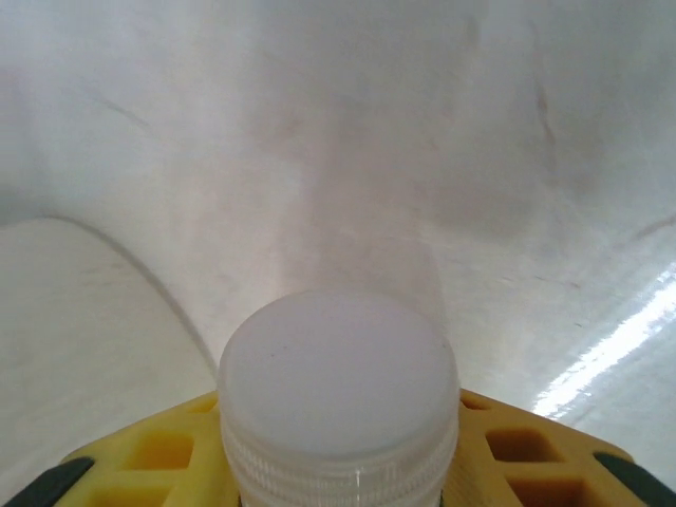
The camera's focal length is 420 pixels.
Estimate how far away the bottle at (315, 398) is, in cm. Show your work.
Physical size ≈ 3.6 cm
Edge pixels: (219, 398), (458, 398)
Size in pixels = 458 − 219 = 239 px
Depth = focal length × physical size ÷ size in pixels = 420 × 3.6 ÷ 239 = 6.3 cm
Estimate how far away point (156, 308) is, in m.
0.22
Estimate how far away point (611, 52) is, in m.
0.09
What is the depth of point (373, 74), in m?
0.12
